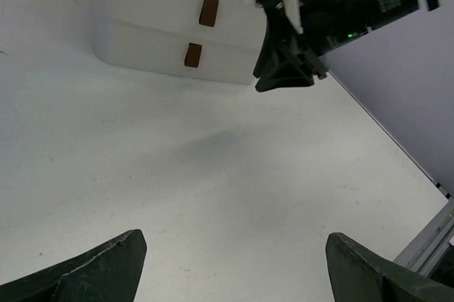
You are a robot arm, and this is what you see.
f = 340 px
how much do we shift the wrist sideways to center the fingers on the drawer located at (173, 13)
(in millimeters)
left: 95 millimeters

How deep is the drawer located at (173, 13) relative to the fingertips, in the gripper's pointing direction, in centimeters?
39.6 centimeters

